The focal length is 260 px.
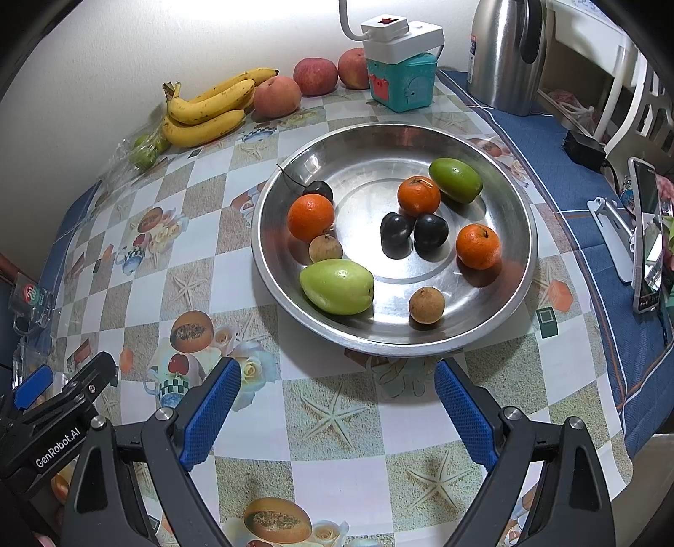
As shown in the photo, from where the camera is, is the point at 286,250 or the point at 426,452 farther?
the point at 286,250

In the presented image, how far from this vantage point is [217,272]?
231 mm

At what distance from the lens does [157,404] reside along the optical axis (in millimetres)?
185

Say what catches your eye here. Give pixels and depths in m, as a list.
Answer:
- pan [484, 297]: 0.173 m

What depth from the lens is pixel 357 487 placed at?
5.56 inches

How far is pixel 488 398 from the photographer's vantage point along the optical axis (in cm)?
7.4

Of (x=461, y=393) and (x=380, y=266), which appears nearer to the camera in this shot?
(x=461, y=393)

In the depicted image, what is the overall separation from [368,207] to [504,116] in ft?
1.014

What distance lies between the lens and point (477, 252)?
0.559ft

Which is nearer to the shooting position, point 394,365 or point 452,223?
point 394,365

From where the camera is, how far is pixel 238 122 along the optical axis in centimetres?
32.4

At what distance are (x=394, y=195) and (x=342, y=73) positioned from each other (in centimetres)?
28.0

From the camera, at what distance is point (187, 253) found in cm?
24.8

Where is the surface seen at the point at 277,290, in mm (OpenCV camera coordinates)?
(-40, 1, 174)

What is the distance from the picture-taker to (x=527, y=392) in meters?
0.145

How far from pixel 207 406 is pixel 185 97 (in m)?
0.578

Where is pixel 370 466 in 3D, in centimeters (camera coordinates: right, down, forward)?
(2.4, 12.2, 14.7)

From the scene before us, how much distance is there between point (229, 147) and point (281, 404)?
0.344 metres
